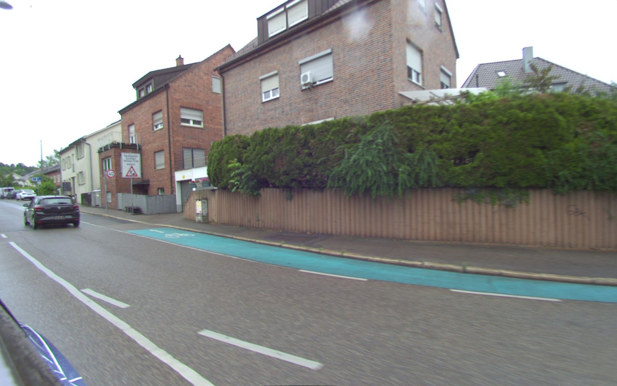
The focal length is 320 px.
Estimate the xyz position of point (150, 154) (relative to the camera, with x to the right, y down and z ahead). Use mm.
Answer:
(-11941, -2839, 24978)

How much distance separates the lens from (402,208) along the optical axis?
9.93 m

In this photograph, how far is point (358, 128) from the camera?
10105 millimetres

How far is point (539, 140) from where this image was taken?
844cm

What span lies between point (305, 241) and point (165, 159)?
640 inches

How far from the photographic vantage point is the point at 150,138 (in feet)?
81.7

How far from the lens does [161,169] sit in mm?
24029

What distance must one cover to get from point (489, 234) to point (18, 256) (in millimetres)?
13037

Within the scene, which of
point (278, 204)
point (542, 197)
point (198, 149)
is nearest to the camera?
point (542, 197)

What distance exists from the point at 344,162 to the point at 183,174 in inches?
574

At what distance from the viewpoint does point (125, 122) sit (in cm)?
2858

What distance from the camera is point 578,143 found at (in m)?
8.36

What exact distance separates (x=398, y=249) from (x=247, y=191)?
21.7ft

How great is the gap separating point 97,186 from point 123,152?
34.2 ft

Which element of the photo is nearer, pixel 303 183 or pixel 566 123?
pixel 566 123

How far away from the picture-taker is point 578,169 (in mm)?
8443

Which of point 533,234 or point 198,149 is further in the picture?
point 198,149

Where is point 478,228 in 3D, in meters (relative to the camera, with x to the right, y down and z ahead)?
(5.08, 1.05, 9.32)

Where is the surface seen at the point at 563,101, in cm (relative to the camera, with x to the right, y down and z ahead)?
(691, -234, 852)

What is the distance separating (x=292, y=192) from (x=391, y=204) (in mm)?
3768

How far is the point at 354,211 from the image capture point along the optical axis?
10.7 metres

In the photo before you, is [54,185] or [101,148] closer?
[101,148]

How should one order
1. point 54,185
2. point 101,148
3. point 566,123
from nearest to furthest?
point 566,123 < point 101,148 < point 54,185
